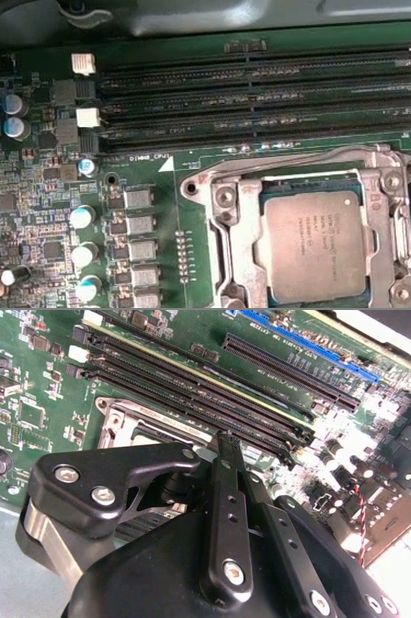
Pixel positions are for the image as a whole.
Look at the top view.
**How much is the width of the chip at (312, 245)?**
Approx. 0.038 m

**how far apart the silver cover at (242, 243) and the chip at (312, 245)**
Approx. 0.028 m

